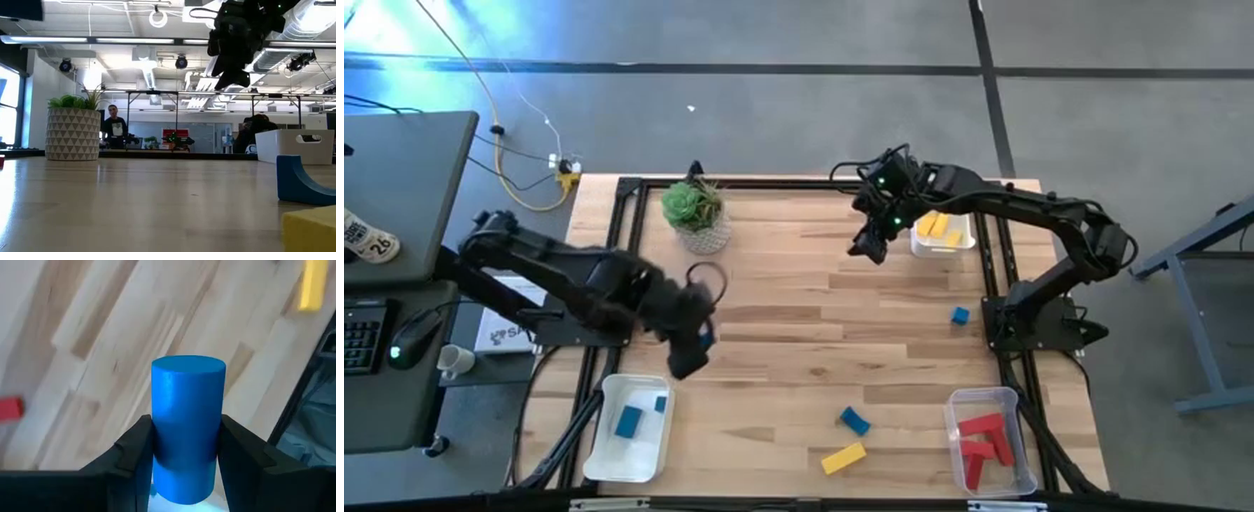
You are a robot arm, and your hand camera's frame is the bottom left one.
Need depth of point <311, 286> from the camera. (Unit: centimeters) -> 34.8 cm.
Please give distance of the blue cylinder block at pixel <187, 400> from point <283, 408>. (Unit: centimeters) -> 35.3 cm.
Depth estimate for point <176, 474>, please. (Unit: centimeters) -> 9.7 cm.
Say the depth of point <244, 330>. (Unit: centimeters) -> 34.0 cm.
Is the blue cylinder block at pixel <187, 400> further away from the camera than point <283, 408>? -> No.
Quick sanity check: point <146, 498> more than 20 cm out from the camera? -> No.
